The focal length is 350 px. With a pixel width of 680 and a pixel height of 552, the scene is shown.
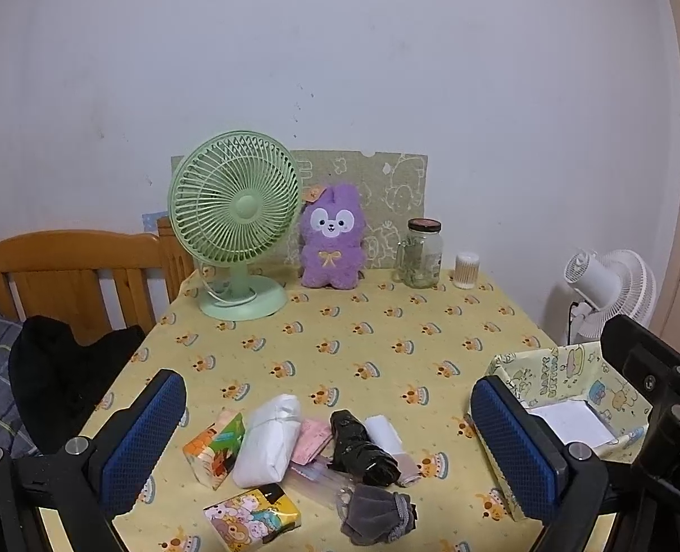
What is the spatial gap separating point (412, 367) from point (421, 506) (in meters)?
0.231

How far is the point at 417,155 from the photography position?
75.1 cm

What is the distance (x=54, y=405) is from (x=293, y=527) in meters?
0.708

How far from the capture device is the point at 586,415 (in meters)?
0.344

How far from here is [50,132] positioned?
0.629 m

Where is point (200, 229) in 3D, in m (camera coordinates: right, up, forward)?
(-0.205, 0.068, 0.478)

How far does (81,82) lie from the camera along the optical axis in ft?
1.951

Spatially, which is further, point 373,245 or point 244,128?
point 373,245

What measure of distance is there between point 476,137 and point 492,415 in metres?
0.803

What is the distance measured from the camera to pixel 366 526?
22.2cm

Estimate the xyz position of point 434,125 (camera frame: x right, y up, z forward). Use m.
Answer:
(0.220, 0.346, 0.725)

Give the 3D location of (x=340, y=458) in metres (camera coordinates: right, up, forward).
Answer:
(0.001, -0.172, 0.295)

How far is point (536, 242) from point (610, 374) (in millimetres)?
597

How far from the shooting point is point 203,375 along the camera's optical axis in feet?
1.468

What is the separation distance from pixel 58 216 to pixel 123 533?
0.876 metres

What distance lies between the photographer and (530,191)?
0.795m

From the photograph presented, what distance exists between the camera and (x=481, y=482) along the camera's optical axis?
0.289 metres

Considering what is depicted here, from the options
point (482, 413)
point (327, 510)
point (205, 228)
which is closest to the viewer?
point (482, 413)

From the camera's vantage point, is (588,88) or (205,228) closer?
(205,228)

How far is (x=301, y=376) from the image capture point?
1.511 feet

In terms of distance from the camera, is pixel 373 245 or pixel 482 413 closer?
pixel 482 413

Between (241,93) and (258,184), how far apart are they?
0.330 m

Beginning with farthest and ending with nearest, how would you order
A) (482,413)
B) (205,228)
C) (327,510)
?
(205,228), (327,510), (482,413)
